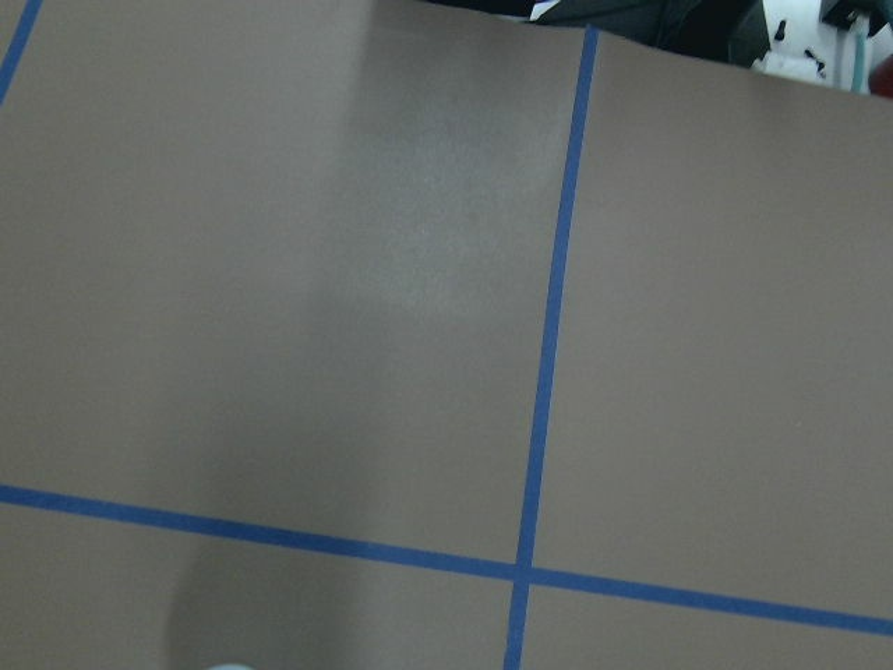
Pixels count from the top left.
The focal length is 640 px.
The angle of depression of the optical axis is 81 deg.
